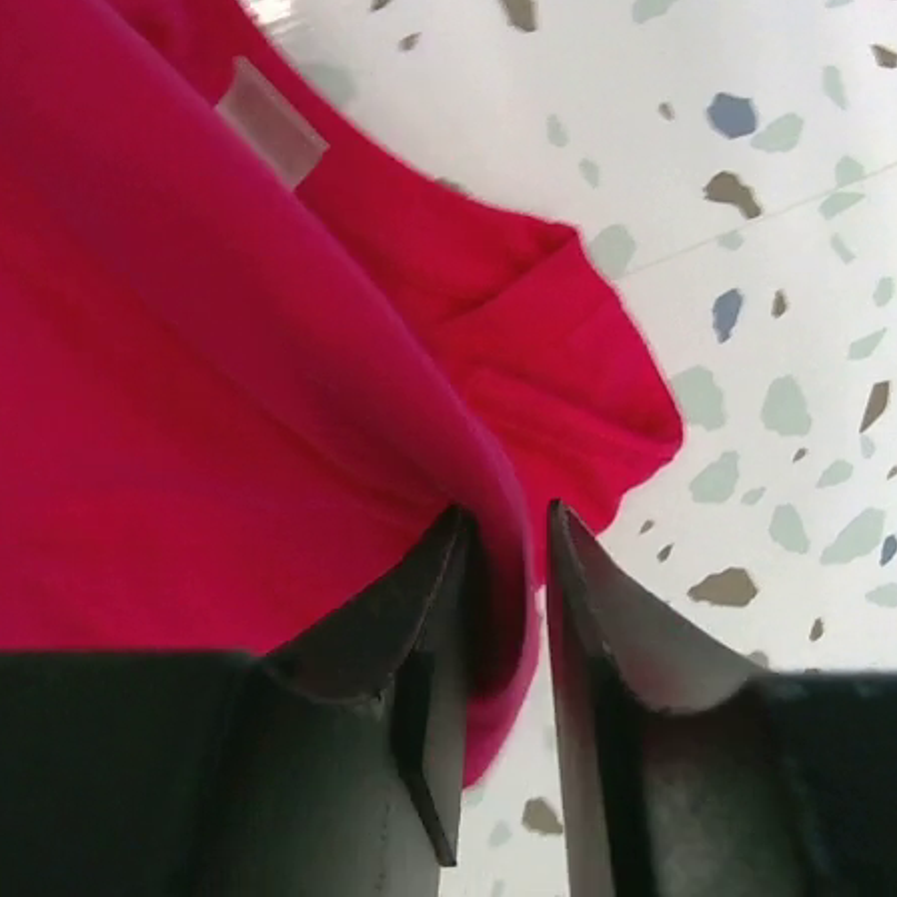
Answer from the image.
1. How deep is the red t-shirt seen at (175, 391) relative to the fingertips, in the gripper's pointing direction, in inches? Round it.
2 in ahead.
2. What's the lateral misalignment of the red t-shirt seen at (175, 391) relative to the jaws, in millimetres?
Best guess: 83 mm left.
